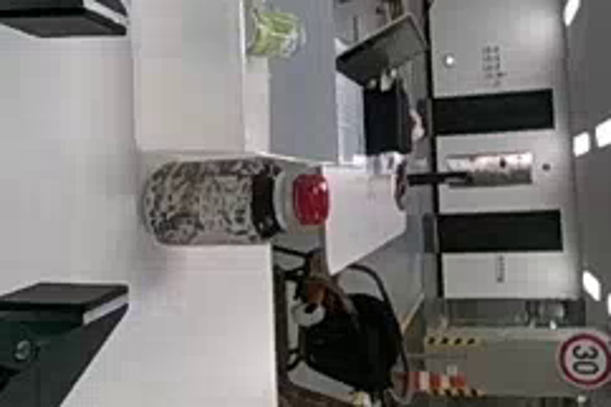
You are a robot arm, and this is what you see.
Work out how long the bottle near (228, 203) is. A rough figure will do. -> It's 14 cm long.
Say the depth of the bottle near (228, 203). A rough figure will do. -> About 39 cm.
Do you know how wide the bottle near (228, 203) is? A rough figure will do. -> Best guess: 6 cm.
